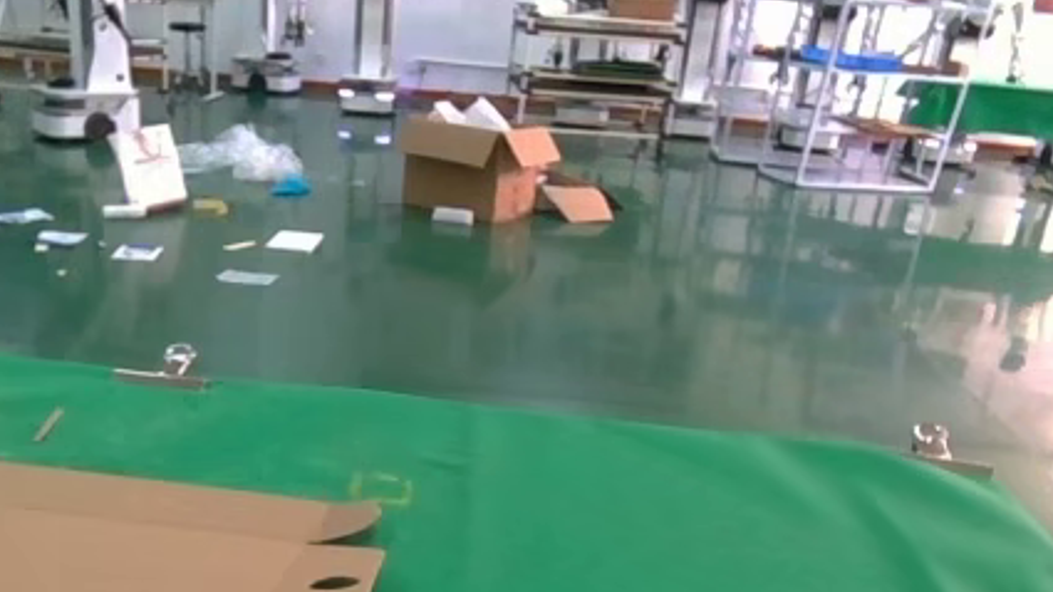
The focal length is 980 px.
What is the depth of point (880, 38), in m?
5.054
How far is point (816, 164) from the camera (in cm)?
525.3
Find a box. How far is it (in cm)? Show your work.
Position in the image: (469, 167)
Opposite edges: (405, 166), (536, 176)
Apparent size = √((536 - 405)² + (176 - 166)²) = 131 px
Actual size ≈ 58.5 cm
Depth = focal length × actual size / apparent size = 980 × 58.5 / 131 = 437.6 cm
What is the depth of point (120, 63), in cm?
524.8
